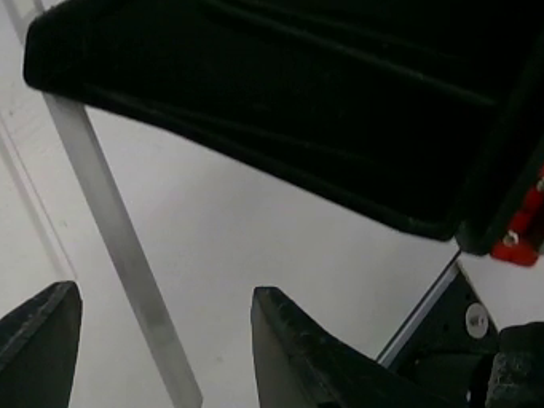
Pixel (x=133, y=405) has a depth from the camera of 13.7 in.
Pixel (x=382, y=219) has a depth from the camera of 4.1 in.
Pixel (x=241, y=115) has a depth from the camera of 4.3 in.
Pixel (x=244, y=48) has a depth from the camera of 4.1 in.
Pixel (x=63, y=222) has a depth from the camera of 13.4 in.
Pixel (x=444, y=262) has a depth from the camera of 21.2 in.
